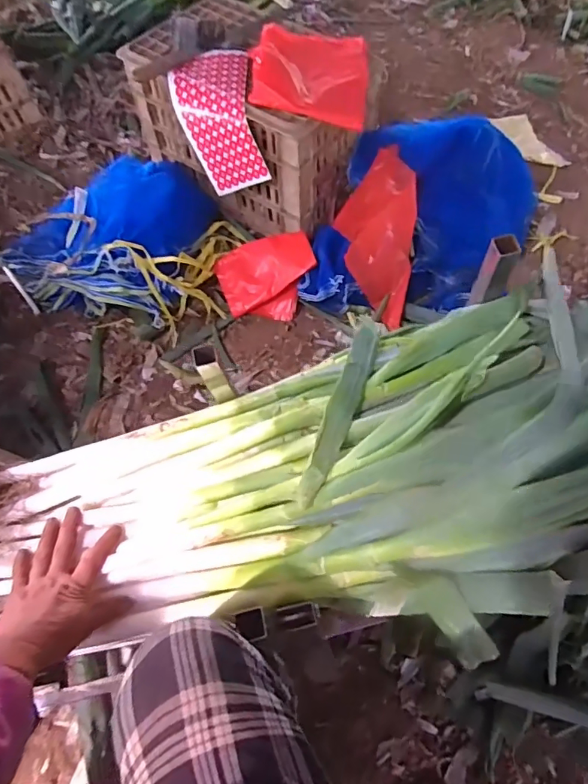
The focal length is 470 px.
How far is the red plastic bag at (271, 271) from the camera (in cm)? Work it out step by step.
Opposite edges: (214, 265), (315, 264)
True size ≈ 22.3 cm
Apparent size = √((315 − 214)² + (265 − 264)²) = 101 px
Depth = focal length × true size ÷ apparent size = 470 × 22.3 ÷ 101 = 103.8 cm
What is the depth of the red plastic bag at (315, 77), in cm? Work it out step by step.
Opposite edges: (251, 67), (368, 86)
True size ≈ 24.1 cm
Apparent size = √((368 − 251)² + (86 − 67)²) = 119 px
Depth = focal length × true size ÷ apparent size = 470 × 24.1 ÷ 119 = 95.2 cm
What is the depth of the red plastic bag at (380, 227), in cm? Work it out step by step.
Opposite edges: (392, 146), (374, 311)
True size ≈ 35.8 cm
Apparent size = √((392 − 374)² + (311 − 146)²) = 166 px
Depth = focal length × true size ÷ apparent size = 470 × 35.8 ÷ 166 = 101.4 cm
